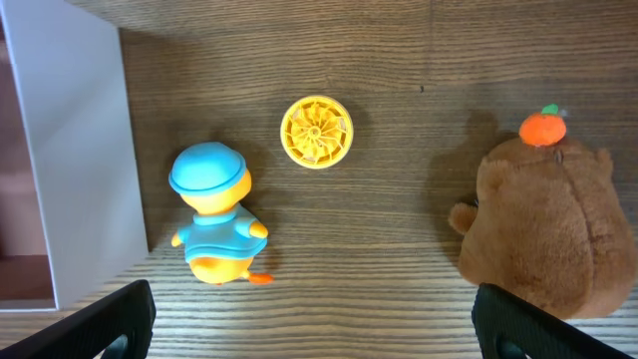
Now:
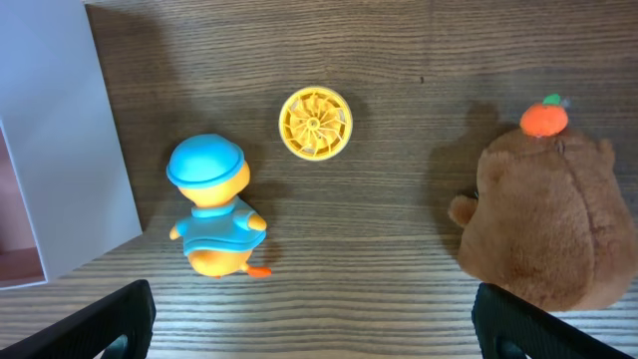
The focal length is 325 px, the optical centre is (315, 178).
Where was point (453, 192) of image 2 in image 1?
[453, 200]
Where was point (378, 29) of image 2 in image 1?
[378, 39]
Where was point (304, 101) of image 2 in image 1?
[305, 109]
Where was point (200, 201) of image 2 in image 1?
[202, 209]
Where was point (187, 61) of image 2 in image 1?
[191, 70]
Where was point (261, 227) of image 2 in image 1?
[262, 235]
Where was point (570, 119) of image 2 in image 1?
[569, 128]
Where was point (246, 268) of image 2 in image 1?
[247, 275]
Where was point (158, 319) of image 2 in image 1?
[158, 325]
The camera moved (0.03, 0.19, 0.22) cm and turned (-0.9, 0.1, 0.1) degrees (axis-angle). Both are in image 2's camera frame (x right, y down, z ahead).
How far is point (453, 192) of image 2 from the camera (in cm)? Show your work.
Same point in image 1: (453, 200)
Lens distortion: small
Corrected for the turn = (453, 200) rotated by (0.9, -0.1, -0.1) degrees = (452, 195)
Shift in y = 195 - 192 = 3 px, too small to triangulate
Depth by eye ≈ 24.9 cm
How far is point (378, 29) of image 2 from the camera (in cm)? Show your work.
Same point in image 1: (378, 39)
Lens distortion: small
Corrected for the turn = (378, 39) rotated by (0.9, -0.1, -0.1) degrees = (378, 33)
Shift in y = 33 - 29 = 4 px, too small to triangulate
Depth by eye ≈ 23.5 cm
